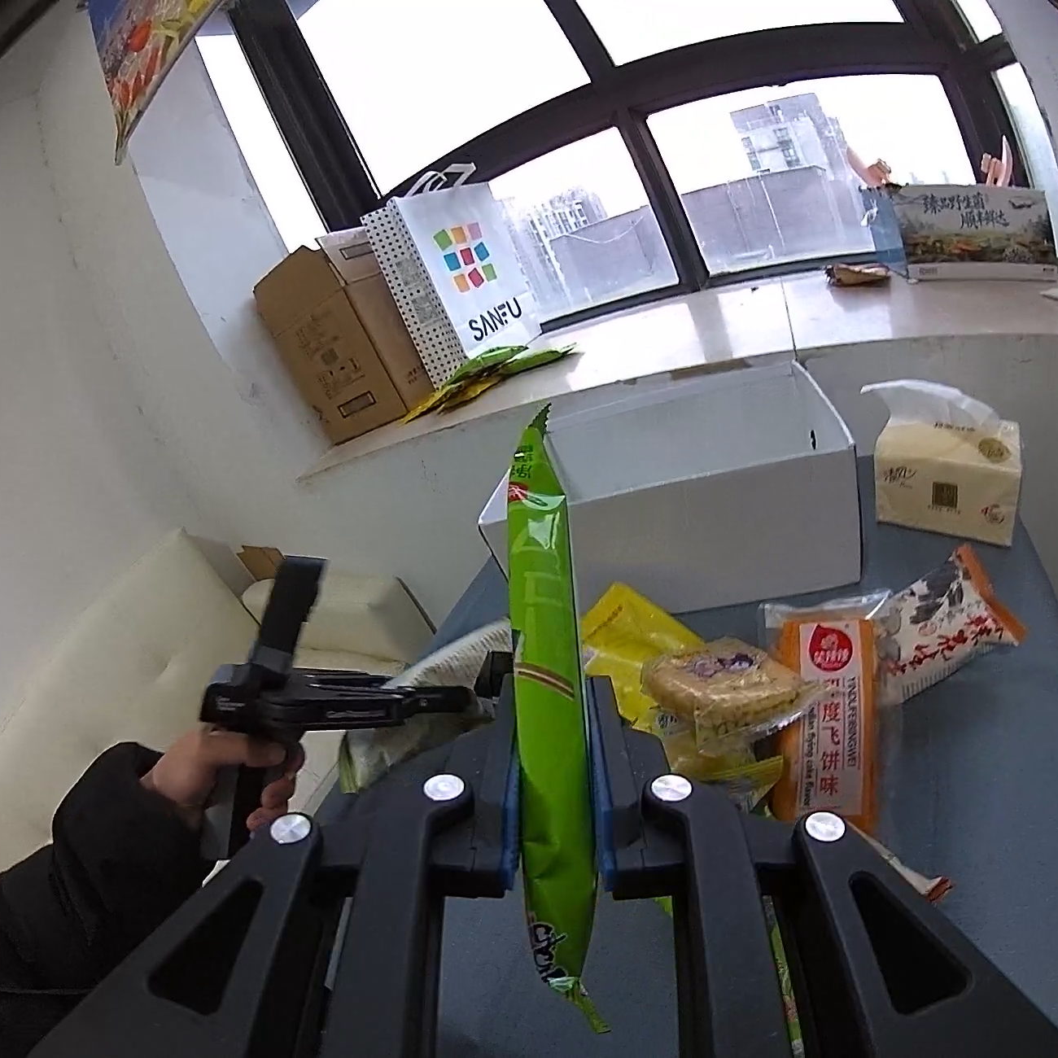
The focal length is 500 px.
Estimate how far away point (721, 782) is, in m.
0.20
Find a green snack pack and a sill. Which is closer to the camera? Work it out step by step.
Green snack pack: at (558, 846), depth ≈ 7.5 cm
Sill: at (797, 317), depth ≈ 51.7 cm
Depths: 7.5 < 51.7
Closer to the camera: green snack pack
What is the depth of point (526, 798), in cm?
8.0
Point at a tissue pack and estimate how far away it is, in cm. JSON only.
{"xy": [947, 461], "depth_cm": 28.8}
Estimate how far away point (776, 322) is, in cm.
52.5
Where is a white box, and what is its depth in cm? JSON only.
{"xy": [716, 490], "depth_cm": 32.0}
